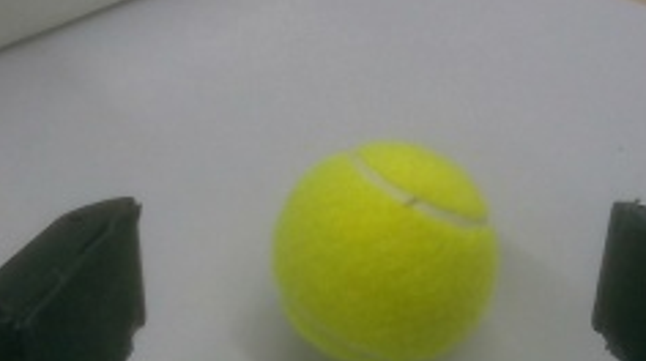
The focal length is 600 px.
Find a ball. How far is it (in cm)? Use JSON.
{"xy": [384, 258], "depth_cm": 15.3}
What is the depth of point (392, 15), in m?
0.355
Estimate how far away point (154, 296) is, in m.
0.217
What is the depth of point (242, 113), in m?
0.291
